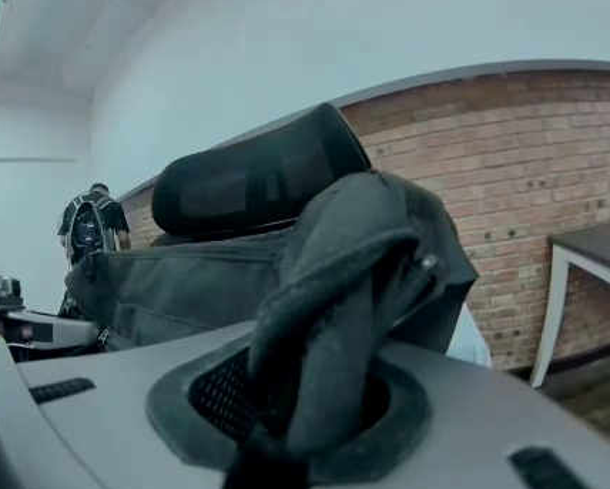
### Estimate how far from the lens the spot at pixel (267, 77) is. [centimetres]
77.2

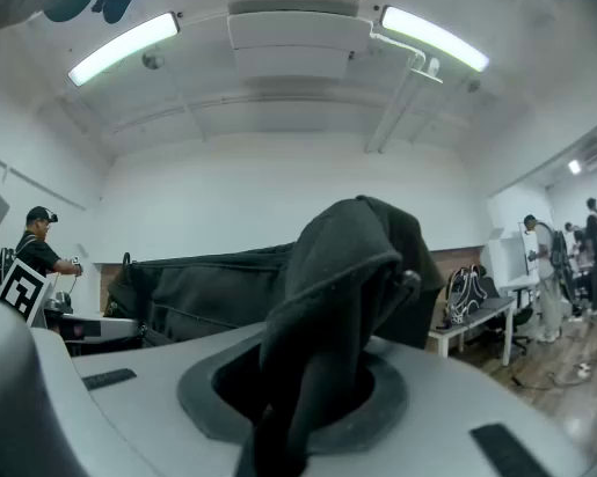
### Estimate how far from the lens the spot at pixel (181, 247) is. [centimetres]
156.3

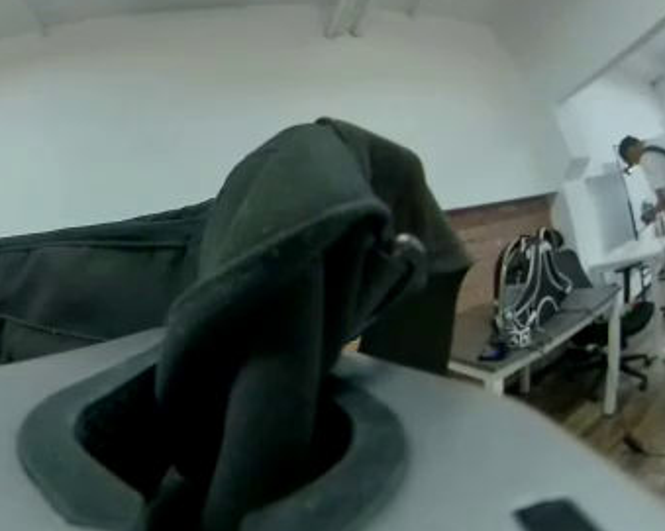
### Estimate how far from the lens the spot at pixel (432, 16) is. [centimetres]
198.1

